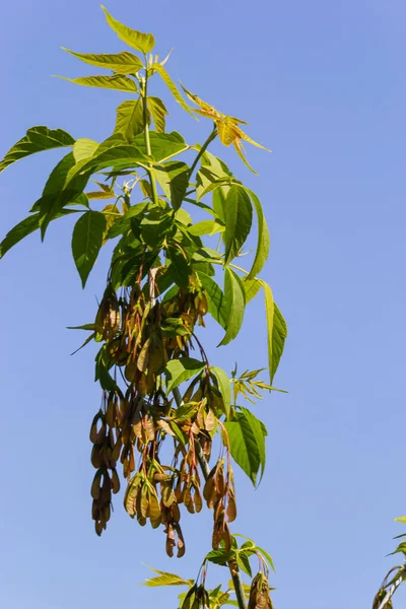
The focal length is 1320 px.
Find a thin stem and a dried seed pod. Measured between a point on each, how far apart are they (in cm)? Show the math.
Thin stem: pixel (147, 134), depth: about 107.0 cm
Dried seed pod: pixel (154, 509), depth: about 96.2 cm
Gap across the image: about 28.8 cm
Depth gap = 107.0 - 96.2 = 10.8 cm
Total distance = sqrt(gap across the image^2 + depth gap^2) = sqrt(28.8^2 + 10.8^2) = 30.8 cm
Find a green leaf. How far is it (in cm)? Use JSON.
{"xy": [274, 331], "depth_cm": 108.1}
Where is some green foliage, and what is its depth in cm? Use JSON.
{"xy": [247, 443], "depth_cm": 106.9}
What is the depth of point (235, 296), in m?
1.053
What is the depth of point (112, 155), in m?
1.013
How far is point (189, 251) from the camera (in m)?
1.045
